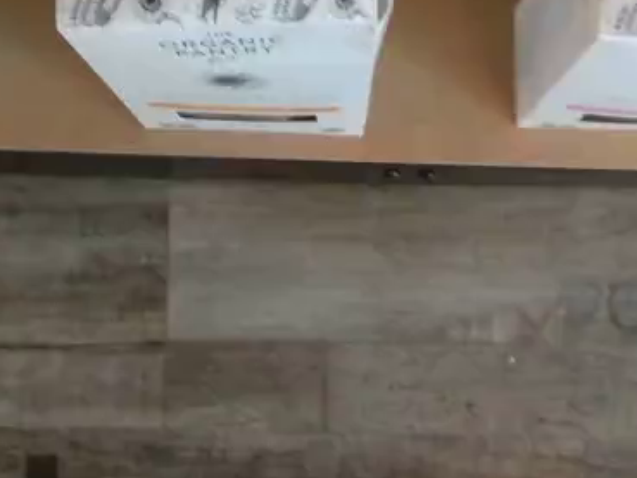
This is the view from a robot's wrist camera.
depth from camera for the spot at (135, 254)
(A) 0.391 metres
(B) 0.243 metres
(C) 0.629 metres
(C)
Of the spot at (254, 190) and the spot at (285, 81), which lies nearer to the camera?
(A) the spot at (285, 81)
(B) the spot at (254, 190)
(A)
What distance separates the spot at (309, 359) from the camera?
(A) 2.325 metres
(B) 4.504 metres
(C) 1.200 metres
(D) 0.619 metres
(D)
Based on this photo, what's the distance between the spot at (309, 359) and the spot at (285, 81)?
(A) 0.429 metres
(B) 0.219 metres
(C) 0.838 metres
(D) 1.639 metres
(B)
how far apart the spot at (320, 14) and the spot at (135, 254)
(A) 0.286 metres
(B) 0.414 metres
(A)
